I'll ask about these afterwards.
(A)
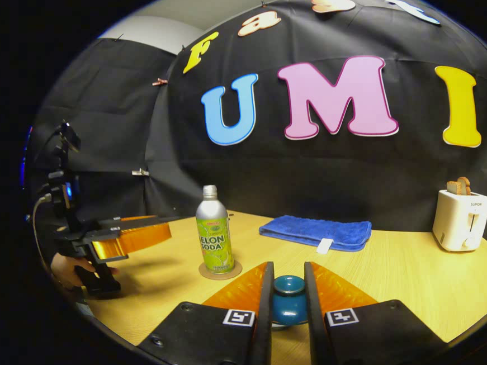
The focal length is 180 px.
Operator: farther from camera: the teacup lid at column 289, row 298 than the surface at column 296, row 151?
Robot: no
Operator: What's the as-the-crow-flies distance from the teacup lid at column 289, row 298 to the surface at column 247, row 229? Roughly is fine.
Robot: roughly 53 centimeters
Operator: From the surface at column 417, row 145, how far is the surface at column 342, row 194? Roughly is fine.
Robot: roughly 29 centimeters
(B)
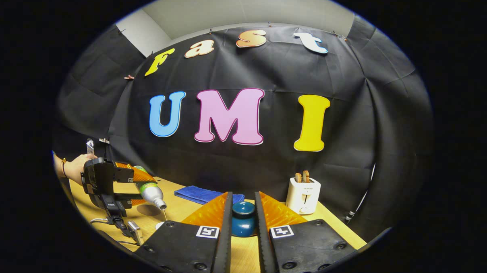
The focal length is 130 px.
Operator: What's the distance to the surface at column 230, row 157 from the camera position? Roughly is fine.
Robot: roughly 62 centimeters
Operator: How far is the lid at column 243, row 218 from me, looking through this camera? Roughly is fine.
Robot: roughly 10 centimeters
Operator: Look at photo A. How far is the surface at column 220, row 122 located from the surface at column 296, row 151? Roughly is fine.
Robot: roughly 40 centimeters
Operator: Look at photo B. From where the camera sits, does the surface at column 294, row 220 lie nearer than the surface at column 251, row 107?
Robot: yes
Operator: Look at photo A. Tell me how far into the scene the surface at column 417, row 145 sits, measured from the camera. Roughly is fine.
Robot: roughly 30 centimeters
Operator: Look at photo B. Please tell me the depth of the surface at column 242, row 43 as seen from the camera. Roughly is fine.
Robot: roughly 67 centimeters
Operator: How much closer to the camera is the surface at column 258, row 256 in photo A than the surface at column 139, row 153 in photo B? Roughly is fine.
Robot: 38 centimeters
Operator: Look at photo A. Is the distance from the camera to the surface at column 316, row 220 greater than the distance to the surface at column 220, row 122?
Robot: no
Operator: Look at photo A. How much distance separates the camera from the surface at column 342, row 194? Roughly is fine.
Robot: roughly 50 centimeters
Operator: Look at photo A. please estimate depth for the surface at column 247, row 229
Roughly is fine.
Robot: roughly 61 centimeters
